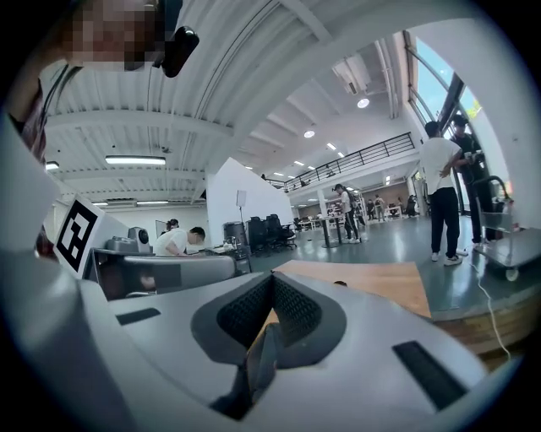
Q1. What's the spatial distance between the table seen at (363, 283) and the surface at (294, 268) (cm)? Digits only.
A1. 57

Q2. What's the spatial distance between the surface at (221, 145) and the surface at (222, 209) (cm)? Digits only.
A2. 179

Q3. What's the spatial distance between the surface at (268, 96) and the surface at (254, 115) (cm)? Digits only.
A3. 33

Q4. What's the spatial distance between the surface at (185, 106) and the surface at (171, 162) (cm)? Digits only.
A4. 170

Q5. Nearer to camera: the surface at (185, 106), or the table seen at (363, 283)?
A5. table seen at (363, 283)

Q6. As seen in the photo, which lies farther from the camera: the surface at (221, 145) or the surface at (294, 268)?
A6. surface at (221, 145)

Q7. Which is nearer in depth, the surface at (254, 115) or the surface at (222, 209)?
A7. surface at (254, 115)

